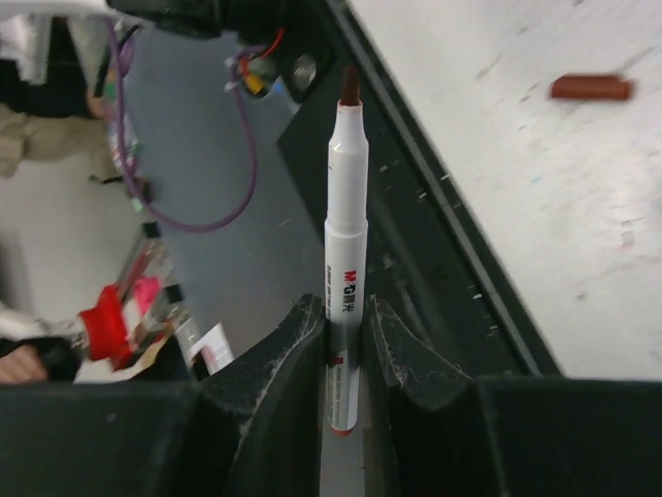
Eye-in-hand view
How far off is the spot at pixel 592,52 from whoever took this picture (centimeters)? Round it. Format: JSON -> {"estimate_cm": 24}
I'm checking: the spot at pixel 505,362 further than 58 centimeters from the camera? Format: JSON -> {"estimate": false}
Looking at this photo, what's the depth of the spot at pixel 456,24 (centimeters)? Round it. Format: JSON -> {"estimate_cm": 30}
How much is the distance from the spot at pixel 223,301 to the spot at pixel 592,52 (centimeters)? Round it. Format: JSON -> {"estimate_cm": 53}
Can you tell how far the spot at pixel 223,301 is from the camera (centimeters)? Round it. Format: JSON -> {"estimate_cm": 64}
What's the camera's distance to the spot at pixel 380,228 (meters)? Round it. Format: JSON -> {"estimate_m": 0.39}
